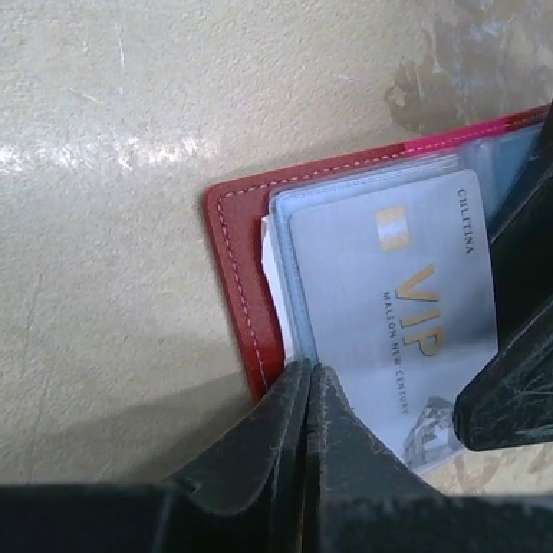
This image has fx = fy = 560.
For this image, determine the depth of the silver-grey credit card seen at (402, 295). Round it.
0.15 m
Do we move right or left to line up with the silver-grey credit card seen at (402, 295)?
right
